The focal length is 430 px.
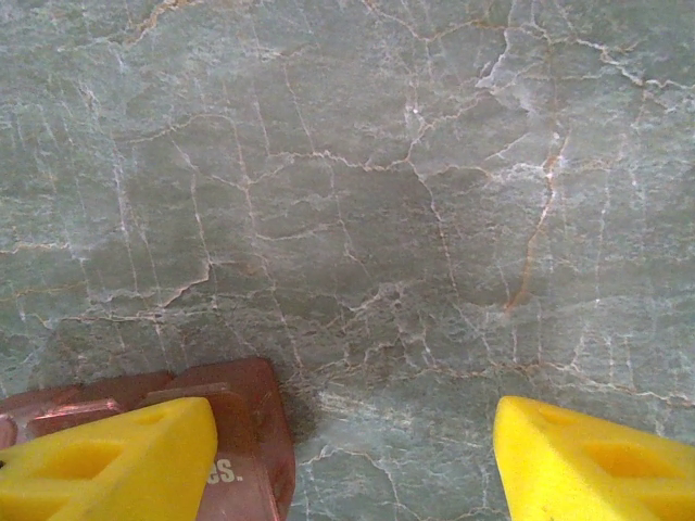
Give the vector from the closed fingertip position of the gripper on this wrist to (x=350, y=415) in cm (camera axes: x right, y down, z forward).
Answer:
(-0.1, 0.7, 1.9)

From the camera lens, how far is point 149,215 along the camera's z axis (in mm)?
111

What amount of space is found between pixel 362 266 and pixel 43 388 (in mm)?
103

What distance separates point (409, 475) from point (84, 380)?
97mm

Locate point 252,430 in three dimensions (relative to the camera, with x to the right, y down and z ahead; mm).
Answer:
(-22, 38, 92)

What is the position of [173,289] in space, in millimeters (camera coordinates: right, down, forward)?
(-48, 9, 114)

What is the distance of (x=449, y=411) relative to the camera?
0.357ft

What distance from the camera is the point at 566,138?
9.4 cm

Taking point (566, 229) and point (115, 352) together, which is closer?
point (566, 229)

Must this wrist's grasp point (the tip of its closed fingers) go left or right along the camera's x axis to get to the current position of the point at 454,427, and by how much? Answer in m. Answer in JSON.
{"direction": "right", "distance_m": 0.026}

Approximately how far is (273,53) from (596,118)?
7.5cm

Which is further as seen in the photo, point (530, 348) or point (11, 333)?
point (11, 333)

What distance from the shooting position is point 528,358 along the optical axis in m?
0.104

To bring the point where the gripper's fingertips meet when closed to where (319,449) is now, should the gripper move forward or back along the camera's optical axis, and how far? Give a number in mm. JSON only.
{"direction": "forward", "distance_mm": 22}

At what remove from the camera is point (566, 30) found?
91 mm

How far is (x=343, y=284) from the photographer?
0.107m

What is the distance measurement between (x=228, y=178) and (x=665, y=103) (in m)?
0.101

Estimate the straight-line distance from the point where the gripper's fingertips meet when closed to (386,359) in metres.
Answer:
0.020

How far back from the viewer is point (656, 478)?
0.063 meters

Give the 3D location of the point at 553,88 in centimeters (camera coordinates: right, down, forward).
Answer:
(4.4, -3.7, 9.3)

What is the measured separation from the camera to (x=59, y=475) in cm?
6.6

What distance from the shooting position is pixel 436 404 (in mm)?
109

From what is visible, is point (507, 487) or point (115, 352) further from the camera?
point (115, 352)

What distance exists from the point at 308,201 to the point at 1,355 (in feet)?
0.345
